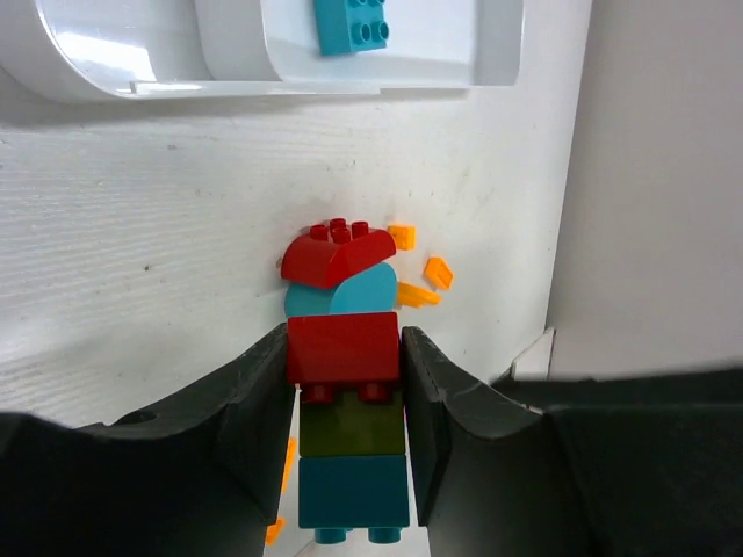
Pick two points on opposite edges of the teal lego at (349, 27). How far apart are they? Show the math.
True span: about 3.7 cm
Edge pixels: (317, 27), (388, 27)
Span in pixels = 388 - 317 = 71 px
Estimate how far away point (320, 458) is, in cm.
13.2
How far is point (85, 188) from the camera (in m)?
0.16
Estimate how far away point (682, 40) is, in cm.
59.1
